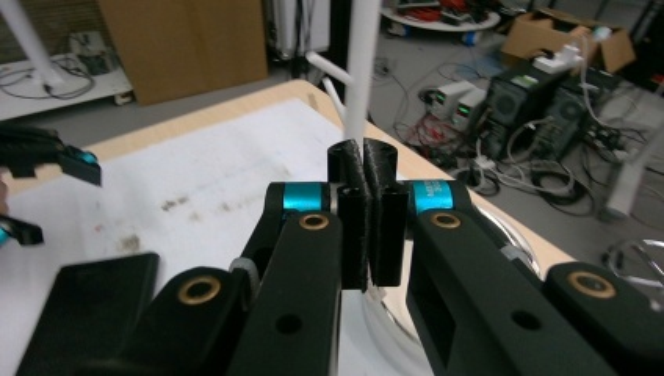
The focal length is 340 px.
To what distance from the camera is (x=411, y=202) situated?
0.300 feet

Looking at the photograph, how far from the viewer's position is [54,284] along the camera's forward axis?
32.6 cm

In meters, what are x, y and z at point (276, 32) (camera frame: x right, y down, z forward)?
(-0.309, -0.888, 1.920)

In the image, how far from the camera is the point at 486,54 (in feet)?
8.157

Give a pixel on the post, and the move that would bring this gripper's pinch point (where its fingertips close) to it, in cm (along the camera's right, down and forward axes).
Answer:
(360, 71), offset (1.5, -10.2, 15.9)

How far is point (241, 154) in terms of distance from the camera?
504mm

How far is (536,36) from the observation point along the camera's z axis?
2074 millimetres

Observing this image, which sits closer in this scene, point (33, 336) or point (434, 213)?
point (434, 213)

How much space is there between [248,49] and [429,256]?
2.043 metres

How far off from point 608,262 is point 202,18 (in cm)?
196.3

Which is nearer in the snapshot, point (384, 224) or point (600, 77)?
point (384, 224)

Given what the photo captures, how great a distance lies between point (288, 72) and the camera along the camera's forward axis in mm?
2146

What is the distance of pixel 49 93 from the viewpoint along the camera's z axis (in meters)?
1.702

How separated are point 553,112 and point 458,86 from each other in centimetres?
48.9

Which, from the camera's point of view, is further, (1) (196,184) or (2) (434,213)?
(1) (196,184)

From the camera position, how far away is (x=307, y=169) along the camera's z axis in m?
0.483

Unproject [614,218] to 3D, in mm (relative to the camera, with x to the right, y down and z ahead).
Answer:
(1066, 112, 1265)

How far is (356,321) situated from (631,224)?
1.443 meters
